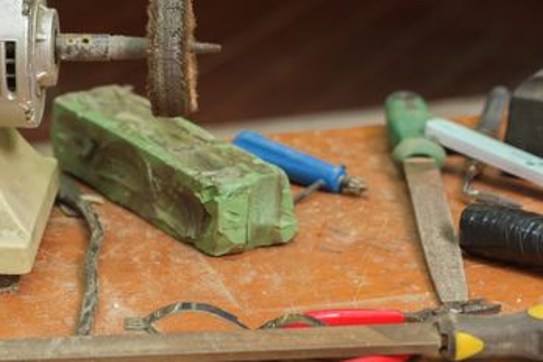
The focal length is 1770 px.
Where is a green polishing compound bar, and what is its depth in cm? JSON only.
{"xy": [173, 173], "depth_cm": 78.5}
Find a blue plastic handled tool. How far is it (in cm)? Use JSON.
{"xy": [300, 164], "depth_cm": 84.8}
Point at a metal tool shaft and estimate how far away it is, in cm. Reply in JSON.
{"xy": [136, 351], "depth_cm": 69.0}
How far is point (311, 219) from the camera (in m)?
0.817
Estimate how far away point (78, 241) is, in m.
0.800
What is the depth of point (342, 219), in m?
0.817
